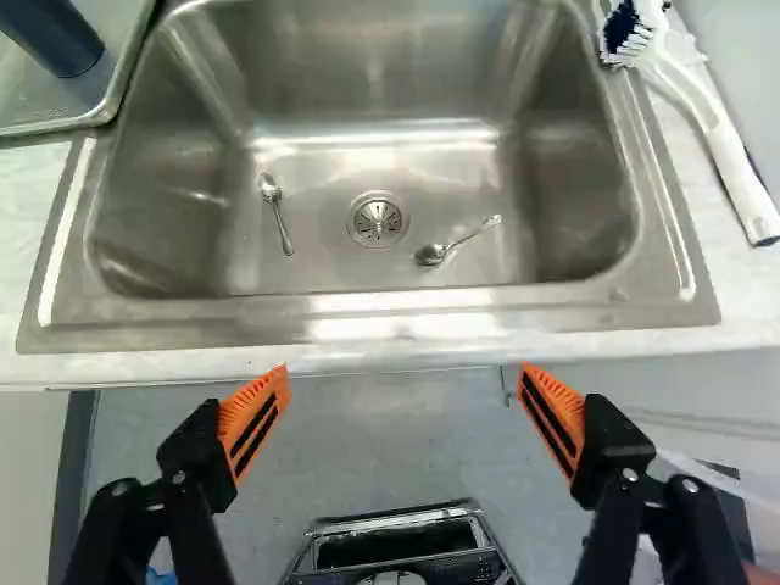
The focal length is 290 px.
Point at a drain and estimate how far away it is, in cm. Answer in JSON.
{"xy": [378, 222], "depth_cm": 51.6}
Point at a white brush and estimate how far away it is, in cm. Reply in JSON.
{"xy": [635, 29], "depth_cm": 28.7}
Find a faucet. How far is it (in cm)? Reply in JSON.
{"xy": [272, 191], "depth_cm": 50.7}
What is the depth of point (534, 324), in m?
0.255
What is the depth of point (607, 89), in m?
0.328
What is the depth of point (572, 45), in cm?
37.5
